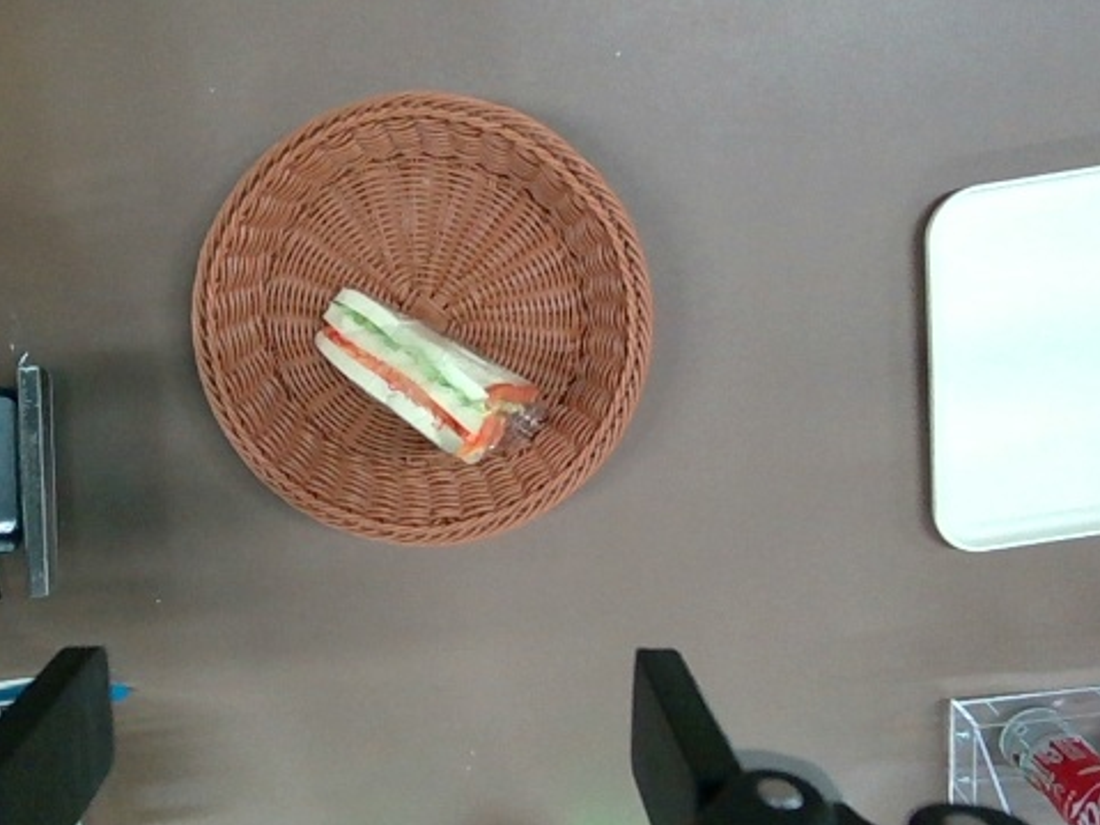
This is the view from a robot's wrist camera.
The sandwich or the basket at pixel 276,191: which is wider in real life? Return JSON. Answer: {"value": "basket"}
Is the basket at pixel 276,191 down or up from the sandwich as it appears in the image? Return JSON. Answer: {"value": "up"}
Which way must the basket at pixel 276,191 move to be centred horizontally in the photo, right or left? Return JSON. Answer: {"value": "right"}
